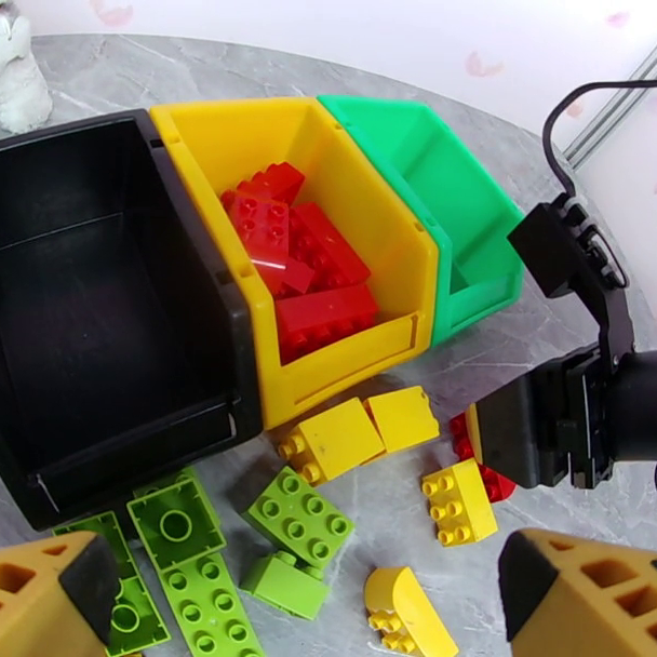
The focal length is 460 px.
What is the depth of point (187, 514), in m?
0.17
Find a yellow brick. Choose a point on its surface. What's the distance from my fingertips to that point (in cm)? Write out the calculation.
Where the fingertips would meet: at (320, 560), depth ≈ 9.0 cm
Yellow brick: at (339, 439), depth ≈ 22.4 cm
Ahead = object depth - fingertip depth = 22.4 - 9.0 = 13.4 cm
Right of the fingertips ≈ 1.3 cm
Down from the fingertips ≈ 0.2 cm
Total distance = √(ahead² + right² + down²) = √(13.4² + 1.3² + 0.2²) = 13.5 cm
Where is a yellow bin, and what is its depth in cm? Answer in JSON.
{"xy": [219, 142], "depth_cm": 26.1}
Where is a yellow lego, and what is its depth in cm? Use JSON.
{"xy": [463, 514], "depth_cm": 23.3}
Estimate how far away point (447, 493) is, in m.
0.24
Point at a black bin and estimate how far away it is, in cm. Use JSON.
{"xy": [102, 320], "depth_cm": 23.3}
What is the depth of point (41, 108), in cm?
26.7
